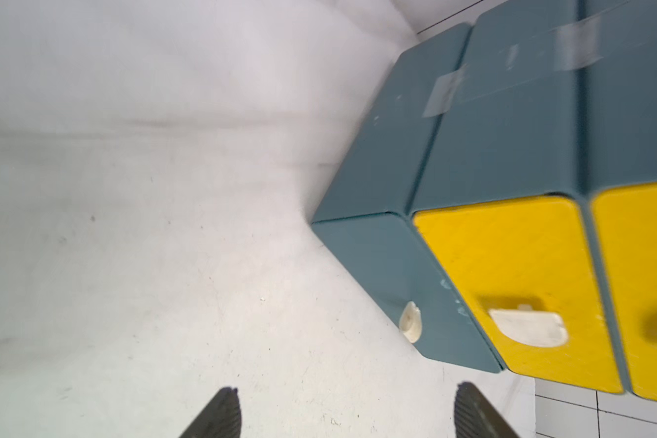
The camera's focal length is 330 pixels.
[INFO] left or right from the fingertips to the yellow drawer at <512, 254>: Right
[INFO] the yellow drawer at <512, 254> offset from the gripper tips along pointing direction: 0.070 m
